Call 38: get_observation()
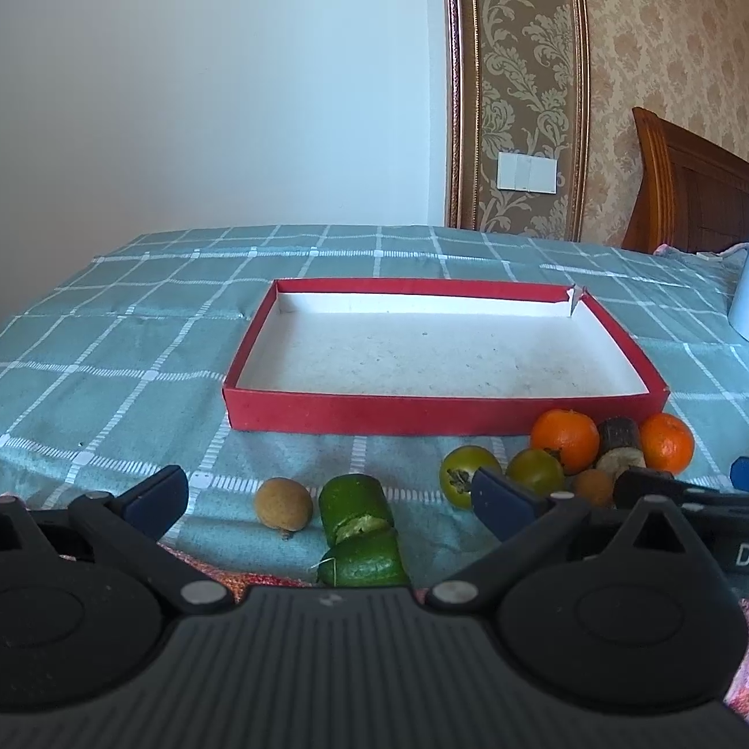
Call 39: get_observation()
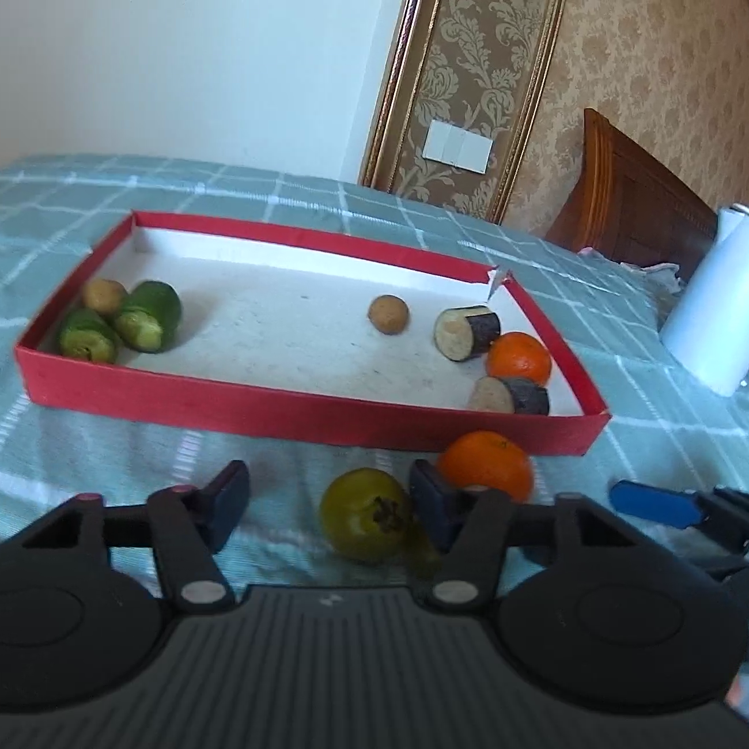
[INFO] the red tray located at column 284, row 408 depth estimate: 17.6 cm
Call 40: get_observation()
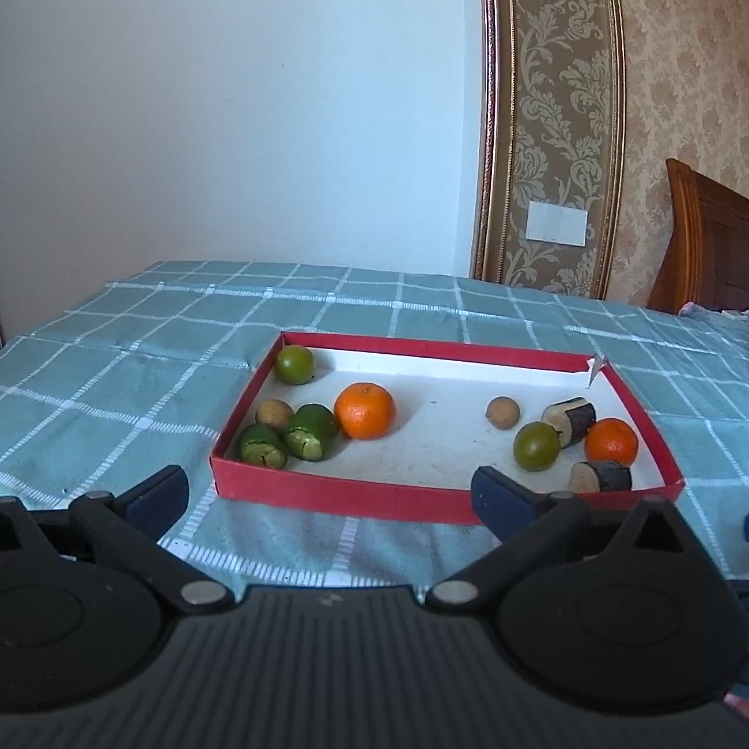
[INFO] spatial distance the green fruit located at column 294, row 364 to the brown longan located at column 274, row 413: 7.5 cm
